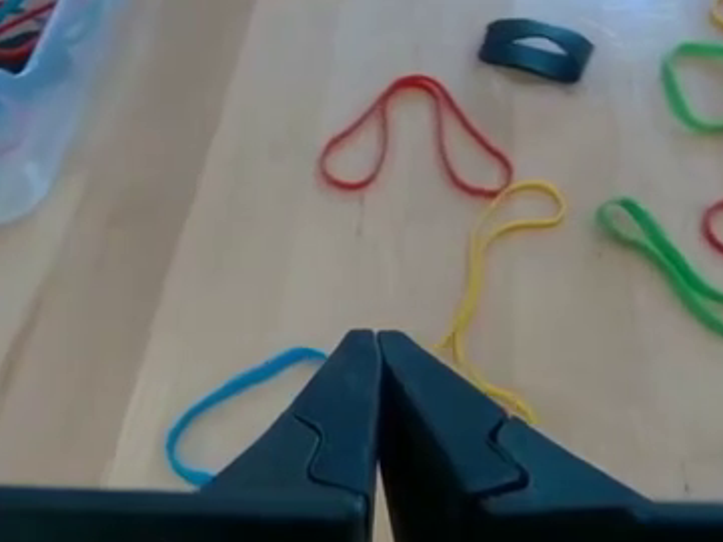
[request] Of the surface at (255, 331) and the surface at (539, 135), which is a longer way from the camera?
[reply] surface at (539, 135)
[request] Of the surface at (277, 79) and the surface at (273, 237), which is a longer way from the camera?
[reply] surface at (277, 79)
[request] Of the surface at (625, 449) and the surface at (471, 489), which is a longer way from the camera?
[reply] surface at (625, 449)
